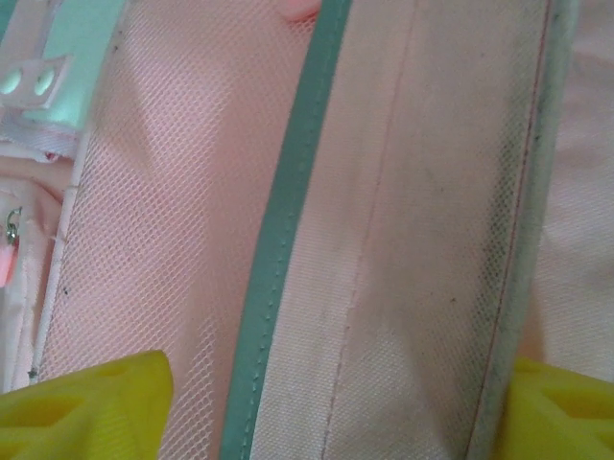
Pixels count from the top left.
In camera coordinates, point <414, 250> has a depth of 86mm.
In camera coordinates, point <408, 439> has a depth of 78mm.
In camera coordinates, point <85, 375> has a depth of 78mm.
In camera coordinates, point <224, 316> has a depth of 113mm.
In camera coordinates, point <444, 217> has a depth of 84mm.
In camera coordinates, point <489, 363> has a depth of 79mm.
